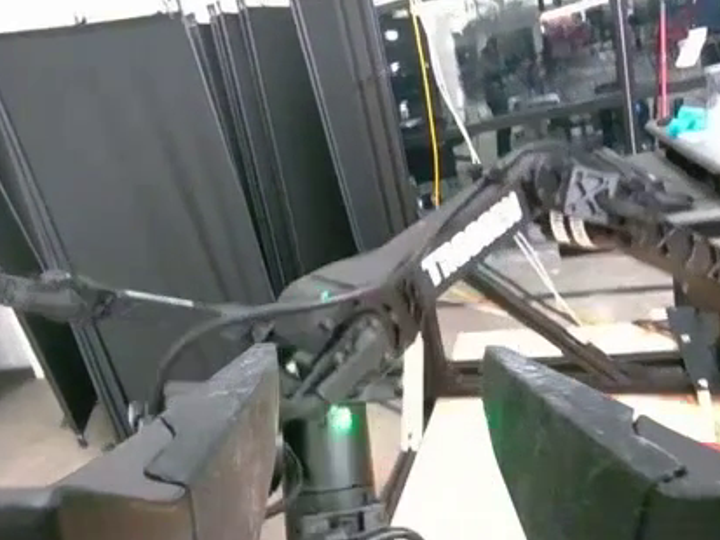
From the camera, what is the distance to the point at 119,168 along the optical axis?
7.265ft

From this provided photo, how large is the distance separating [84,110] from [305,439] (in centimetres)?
216.8

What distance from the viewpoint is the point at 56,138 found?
2.043 metres

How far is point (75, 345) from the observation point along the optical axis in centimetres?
248.1

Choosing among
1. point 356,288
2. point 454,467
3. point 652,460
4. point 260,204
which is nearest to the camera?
point 652,460

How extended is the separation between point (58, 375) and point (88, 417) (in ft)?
0.843

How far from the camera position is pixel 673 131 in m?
1.286

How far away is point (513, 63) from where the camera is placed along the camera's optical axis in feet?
11.528

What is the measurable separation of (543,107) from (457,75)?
0.563 m

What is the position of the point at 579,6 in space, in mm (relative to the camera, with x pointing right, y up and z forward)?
(1287, 1555, 3353)

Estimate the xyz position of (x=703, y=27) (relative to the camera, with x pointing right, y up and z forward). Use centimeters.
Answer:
(79.8, 56.7, 133.6)

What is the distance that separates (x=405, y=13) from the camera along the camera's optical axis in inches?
131.19

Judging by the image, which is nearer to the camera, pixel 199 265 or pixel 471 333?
pixel 471 333

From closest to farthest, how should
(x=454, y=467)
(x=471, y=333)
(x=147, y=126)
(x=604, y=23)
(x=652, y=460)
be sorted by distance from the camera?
1. (x=652, y=460)
2. (x=454, y=467)
3. (x=471, y=333)
4. (x=147, y=126)
5. (x=604, y=23)

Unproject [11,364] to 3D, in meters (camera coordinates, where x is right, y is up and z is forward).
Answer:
(-2.121, -0.577, 3.313)

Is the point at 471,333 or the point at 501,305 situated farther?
the point at 471,333

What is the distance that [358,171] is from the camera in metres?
2.802

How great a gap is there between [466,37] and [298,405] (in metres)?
3.591

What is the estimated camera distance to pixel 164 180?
2359mm

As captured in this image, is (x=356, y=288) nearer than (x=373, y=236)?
Yes

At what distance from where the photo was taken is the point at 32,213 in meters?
2.038

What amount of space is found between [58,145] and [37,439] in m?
1.507

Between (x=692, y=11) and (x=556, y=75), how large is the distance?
2.226 meters
